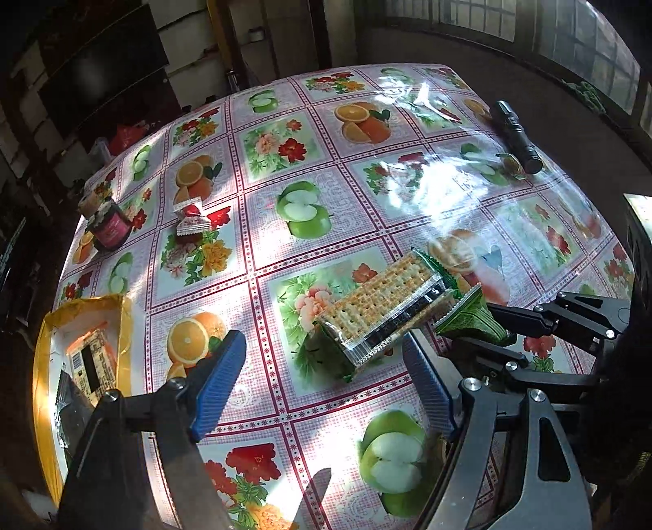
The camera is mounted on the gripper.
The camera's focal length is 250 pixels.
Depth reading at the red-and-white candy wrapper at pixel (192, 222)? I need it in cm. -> I'd say 23.5 centimeters.
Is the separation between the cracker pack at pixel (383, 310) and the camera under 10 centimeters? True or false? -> False.
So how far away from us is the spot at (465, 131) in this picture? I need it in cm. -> It's roughly 28.6 centimeters from the lens.
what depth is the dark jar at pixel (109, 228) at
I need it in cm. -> The camera is 24.1 centimeters from the dark jar at pixel (109, 228).
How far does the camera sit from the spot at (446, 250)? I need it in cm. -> 20.4 centimeters from the camera.
